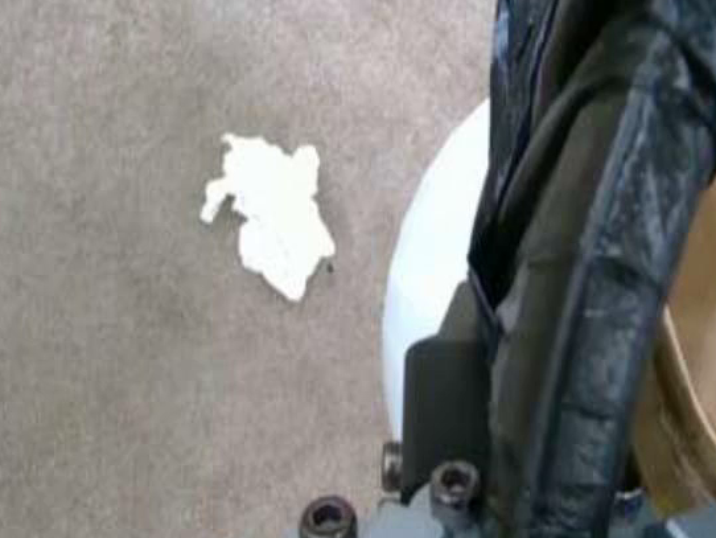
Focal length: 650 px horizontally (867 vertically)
Query: In this photo, does pixel <177, 376> lie less than 0.24 meters from the point the shot was taken from?
A. No B. Yes
Result: A
Query: What distance is the white tissue near <271, 214> from the camera at?
A. 0.281 meters B. 1.935 meters C. 0.535 meters D. 1.018 meters
Result: C
Query: Under 0.8 meters from the camera, pixel <225, 94>?
A. No B. Yes
Result: B
Query: Checking: how far is the white tissue near <271, 214> from pixel <164, 184>?
A. 0.017 meters B. 0.029 meters C. 0.082 meters D. 0.049 meters
Result: C
Query: Based on this photo, what's the distance between pixel <341, 440> and pixel <349, 444>?
Result: 0.007 meters
Query: What is the depth value of pixel <163, 93>?
A. 0.121 meters B. 0.057 meters C. 0.543 meters D. 0.257 meters
Result: C
